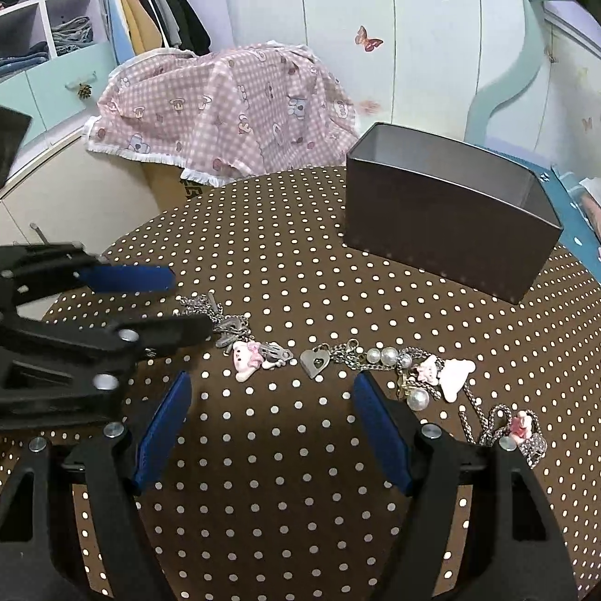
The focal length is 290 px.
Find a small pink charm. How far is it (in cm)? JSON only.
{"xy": [247, 358], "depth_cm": 14.6}
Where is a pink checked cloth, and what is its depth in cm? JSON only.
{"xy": [229, 115], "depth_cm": 59.0}
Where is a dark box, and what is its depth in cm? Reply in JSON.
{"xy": [452, 209], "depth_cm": 13.2}
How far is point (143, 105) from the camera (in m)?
0.65
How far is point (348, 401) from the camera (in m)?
0.13
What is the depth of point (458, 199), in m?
0.13
